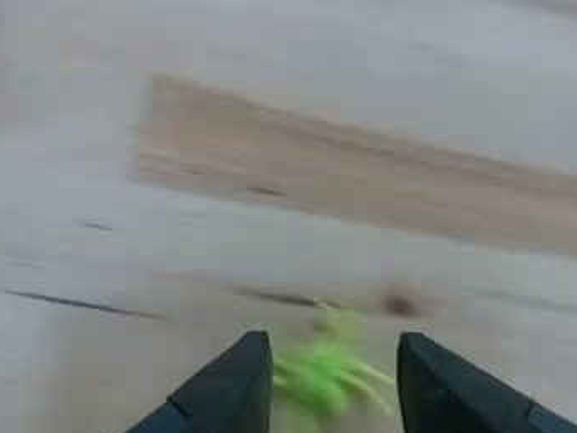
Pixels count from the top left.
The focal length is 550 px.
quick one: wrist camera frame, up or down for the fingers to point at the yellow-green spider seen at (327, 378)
down
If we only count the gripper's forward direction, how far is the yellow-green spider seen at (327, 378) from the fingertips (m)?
0.012
